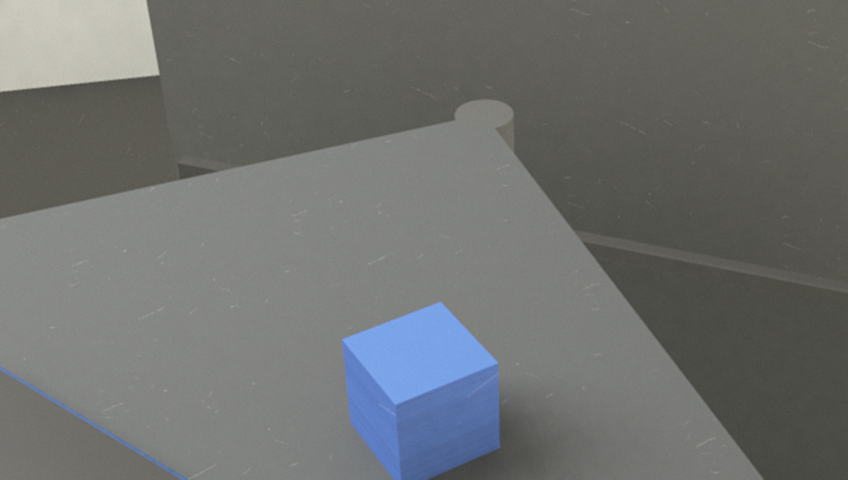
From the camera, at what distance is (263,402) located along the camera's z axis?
37.0cm

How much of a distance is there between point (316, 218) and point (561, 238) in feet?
0.26

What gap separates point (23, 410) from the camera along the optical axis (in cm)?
36.0

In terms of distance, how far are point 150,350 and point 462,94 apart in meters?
0.53

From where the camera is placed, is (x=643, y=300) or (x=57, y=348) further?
(x=643, y=300)

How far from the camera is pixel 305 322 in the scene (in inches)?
15.64

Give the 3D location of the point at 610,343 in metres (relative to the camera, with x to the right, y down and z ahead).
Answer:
(0.052, 0.029, 0.383)

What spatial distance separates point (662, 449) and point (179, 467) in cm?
12.2

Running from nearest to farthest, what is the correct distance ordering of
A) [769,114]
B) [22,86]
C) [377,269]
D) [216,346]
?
1. [216,346]
2. [377,269]
3. [769,114]
4. [22,86]

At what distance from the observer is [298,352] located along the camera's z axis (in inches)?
15.22

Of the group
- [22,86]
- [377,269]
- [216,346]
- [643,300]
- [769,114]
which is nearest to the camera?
[216,346]

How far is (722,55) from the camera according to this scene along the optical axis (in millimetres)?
807

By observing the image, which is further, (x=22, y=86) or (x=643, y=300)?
(x=22, y=86)

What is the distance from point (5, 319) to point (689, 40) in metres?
0.51

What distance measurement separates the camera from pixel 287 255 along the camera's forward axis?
1.392ft

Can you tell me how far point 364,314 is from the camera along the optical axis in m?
0.40

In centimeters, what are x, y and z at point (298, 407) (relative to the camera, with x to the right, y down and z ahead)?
(-3.3, 4.4, 36.8)

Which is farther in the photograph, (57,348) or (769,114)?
(769,114)

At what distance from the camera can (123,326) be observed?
1.311 feet

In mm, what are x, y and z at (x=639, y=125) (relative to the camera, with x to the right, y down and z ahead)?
(133, -71, 855)

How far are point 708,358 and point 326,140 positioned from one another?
1.166 ft

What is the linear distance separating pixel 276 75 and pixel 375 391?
63.5cm

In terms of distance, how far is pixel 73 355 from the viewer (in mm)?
390
